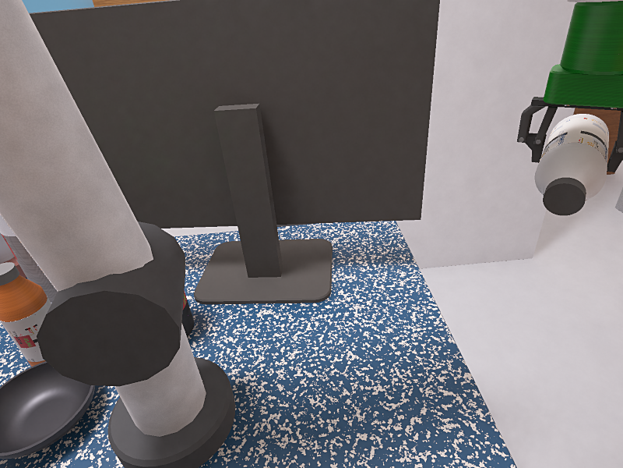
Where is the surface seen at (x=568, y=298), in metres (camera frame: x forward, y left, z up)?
(1.537, -1.040, -0.260)

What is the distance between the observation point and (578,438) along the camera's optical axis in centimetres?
106.8

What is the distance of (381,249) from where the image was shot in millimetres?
685

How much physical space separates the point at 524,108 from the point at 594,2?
1278 mm

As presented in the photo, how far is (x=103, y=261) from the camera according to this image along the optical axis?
27.4 cm

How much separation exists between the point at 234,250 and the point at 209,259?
0.050 meters

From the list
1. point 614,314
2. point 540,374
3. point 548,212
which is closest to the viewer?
point 540,374

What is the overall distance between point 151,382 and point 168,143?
33.5cm

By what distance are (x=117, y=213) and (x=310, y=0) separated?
13.03 inches

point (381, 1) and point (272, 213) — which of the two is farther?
point (272, 213)

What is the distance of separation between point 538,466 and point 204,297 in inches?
40.37

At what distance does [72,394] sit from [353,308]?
376 millimetres

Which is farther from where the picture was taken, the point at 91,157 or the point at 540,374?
the point at 540,374

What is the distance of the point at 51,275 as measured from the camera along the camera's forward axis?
0.895 ft

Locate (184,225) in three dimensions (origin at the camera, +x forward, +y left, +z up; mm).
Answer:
(611, 204, 14)

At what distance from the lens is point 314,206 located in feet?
1.897

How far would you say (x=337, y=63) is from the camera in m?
0.471

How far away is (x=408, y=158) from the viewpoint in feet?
1.737

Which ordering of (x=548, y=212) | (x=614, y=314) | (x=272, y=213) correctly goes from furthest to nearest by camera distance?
(x=548, y=212) → (x=614, y=314) → (x=272, y=213)

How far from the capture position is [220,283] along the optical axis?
2.029 ft

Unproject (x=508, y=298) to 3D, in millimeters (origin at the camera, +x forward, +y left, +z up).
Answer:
(1563, -810, -265)

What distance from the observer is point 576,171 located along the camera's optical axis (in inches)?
12.87

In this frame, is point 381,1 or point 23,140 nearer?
point 23,140
